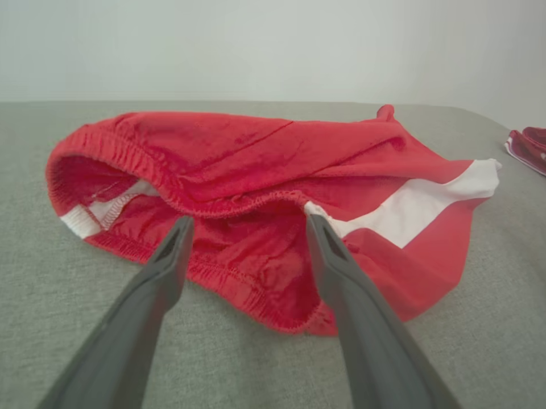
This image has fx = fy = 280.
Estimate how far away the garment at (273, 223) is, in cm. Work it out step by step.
Real size ≈ 12.6 cm
Edges: (271, 118), (277, 330)
Size in the image = √((277 - 271)² + (330 - 118)²) = 212 px
Distance = focal length × real size / size in the image = 280 × 12.6 / 212 = 16.6 cm
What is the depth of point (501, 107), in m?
0.838
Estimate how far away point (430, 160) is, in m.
0.235
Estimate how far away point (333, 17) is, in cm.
51.5
